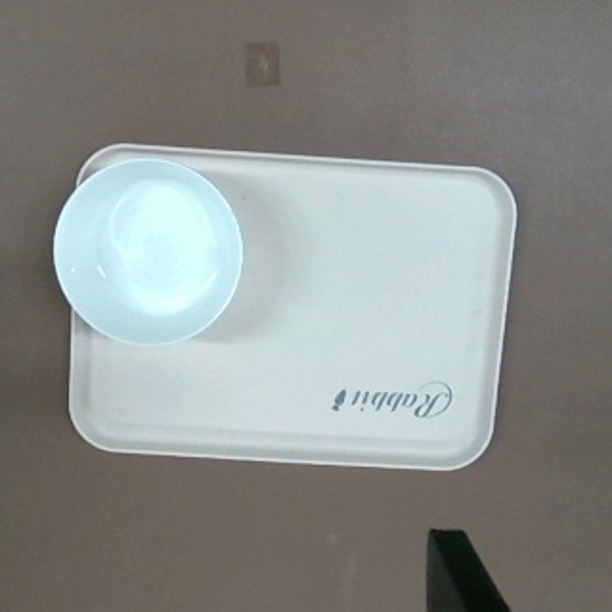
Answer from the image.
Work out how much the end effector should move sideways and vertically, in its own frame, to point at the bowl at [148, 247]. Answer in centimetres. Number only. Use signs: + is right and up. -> (-6.5, 4.5)
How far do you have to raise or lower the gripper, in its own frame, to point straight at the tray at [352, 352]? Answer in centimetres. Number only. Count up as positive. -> -3.2
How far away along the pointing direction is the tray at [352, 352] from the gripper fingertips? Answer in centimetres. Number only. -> 36.9
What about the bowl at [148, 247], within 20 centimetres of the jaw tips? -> no
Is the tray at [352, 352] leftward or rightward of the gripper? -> right
